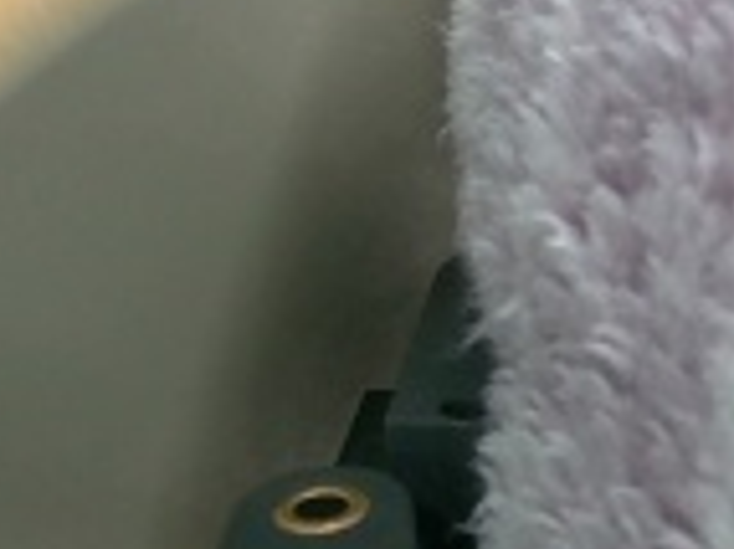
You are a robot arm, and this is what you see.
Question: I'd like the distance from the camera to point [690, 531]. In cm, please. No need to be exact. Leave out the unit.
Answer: 7

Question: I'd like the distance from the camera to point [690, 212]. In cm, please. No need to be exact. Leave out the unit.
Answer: 7

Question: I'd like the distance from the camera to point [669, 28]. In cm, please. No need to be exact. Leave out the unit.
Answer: 7

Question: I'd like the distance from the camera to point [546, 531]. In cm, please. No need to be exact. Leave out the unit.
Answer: 7

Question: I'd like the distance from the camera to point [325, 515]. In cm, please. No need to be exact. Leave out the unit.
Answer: 8

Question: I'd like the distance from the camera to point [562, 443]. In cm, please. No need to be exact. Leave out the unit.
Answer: 7

